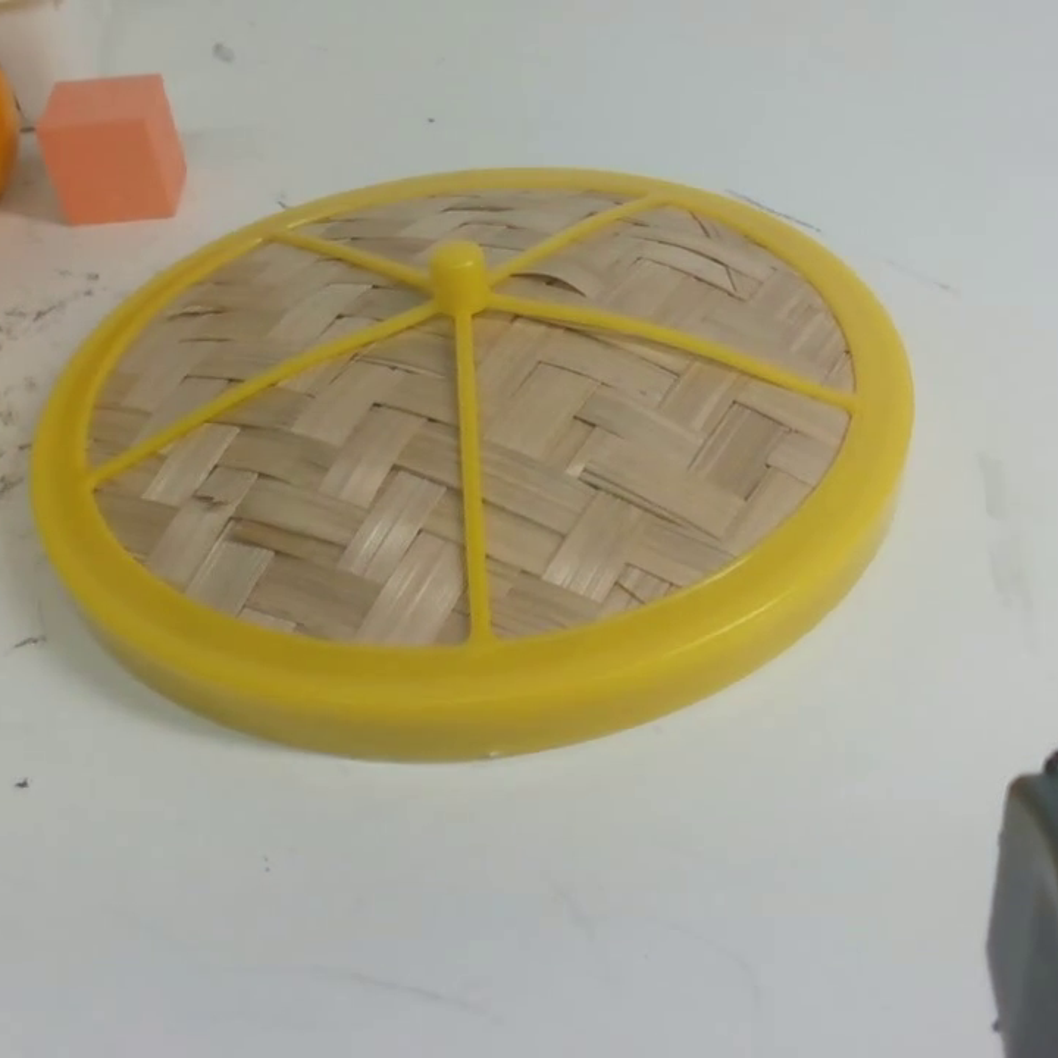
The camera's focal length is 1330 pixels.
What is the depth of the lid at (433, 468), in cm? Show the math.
Actual size ≈ 21.1 cm
Opposite edges: (38, 523), (910, 404)
Size in pixels = sqrt((910 - 38)^2 + (523 - 404)^2) = 880 px
Depth = focal length * actual size / size in pixels = 1330 * 21.1 / 880 = 31.9 cm
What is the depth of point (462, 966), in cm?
24.6
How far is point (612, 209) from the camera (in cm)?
38.6
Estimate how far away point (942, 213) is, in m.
0.414
